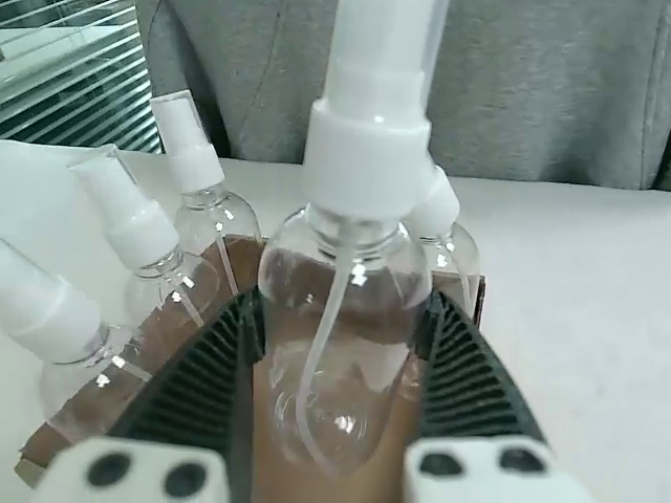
Prompt: Please tell me the depth of the point at column 550, row 297 as seen from the camera. Give it in inches. Roughly is fine.
Response: 14

Prompt: Please report the distance between the lens and the point at column 569, row 214. Give it in inches. Roughly is fine.
Response: 17

Prompt: Need the farther of the point at column 346, row 275 and the point at column 580, row 366 from the camera.
Response: point at column 580, row 366

Prompt: what is distance of the point at column 252, row 105 to the camera
Give it in inches. Roughly is fine.
Response: 19

Prompt: What distance is the point at column 613, row 235 from the camera at in inches? Roughly is fine.
Response: 16

Prompt: is the point at column 483, row 473 further away than 2 in from cam
Response: Yes.

Prompt: I'd like to know the distance between the point at column 569, row 214 and the point at column 346, row 275. Give it in inches. Roughly is fine.
Response: 15

